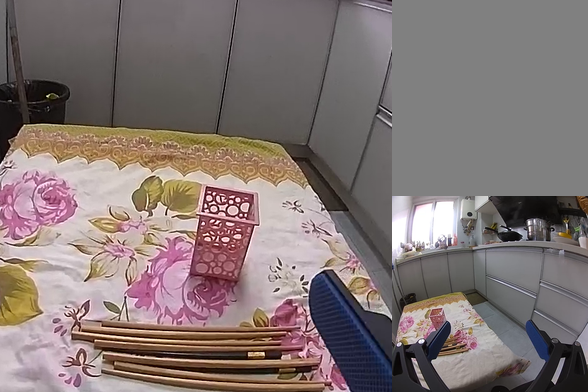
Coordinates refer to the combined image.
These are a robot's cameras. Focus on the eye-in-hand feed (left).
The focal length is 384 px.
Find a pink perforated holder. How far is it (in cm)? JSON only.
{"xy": [223, 232], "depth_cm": 50.3}
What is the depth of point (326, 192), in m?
1.455
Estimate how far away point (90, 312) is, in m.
0.441
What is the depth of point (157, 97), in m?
1.407
